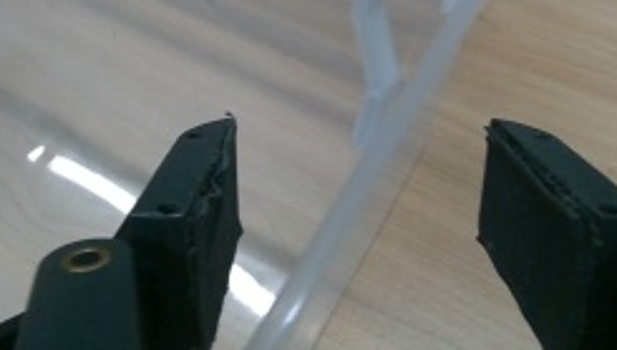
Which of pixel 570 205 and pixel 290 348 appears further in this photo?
pixel 290 348

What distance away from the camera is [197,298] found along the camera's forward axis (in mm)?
77

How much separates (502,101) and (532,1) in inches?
2.82

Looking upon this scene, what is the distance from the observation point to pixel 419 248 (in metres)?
0.211

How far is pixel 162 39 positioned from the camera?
10.47 inches

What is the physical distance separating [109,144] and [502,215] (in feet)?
0.605

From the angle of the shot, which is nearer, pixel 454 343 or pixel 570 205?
pixel 570 205

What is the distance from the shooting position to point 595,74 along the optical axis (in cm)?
25.2

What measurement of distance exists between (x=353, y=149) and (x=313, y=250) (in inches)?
1.90

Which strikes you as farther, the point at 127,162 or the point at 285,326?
the point at 127,162

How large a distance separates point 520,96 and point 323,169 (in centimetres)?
9.8

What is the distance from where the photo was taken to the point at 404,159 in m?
0.230

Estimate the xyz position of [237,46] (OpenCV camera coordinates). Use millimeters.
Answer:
(-34, -63, 262)

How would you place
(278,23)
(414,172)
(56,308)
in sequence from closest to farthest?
(56,308)
(414,172)
(278,23)

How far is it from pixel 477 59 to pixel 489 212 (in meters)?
0.174

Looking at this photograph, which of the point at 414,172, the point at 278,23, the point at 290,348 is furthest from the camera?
the point at 278,23

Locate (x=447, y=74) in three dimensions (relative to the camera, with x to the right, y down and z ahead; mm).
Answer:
(65, -48, 253)

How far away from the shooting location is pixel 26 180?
22.7 cm

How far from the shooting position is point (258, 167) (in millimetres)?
229

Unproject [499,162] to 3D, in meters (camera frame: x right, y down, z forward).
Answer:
(0.034, -0.002, 0.096)

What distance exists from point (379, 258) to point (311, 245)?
1.03 inches

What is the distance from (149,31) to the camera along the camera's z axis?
268 millimetres

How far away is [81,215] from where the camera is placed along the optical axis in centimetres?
21.9
